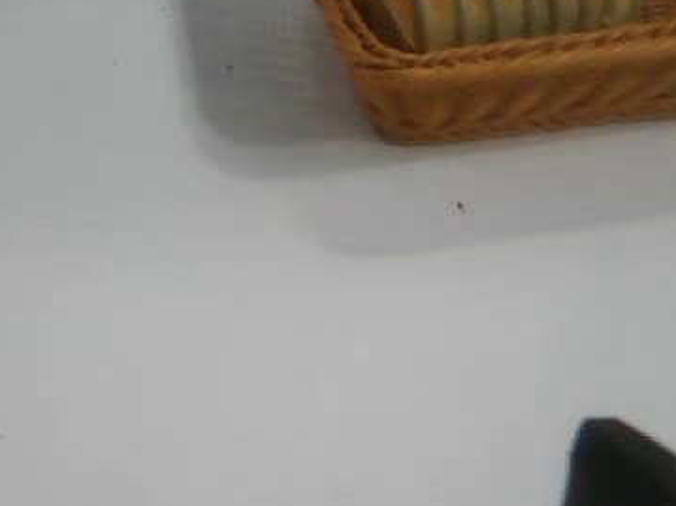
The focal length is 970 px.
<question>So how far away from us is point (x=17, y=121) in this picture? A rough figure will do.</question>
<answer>about 45 centimetres</answer>
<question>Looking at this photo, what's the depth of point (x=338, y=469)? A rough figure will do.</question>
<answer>about 36 centimetres</answer>
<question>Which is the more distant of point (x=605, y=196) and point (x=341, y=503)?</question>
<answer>point (x=605, y=196)</answer>
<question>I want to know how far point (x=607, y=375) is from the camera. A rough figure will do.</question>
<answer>about 39 centimetres</answer>
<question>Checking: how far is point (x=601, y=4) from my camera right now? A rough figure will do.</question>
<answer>about 46 centimetres</answer>
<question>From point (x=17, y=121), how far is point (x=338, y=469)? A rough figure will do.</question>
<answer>about 23 centimetres</answer>
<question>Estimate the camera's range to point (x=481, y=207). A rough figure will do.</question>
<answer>about 44 centimetres</answer>
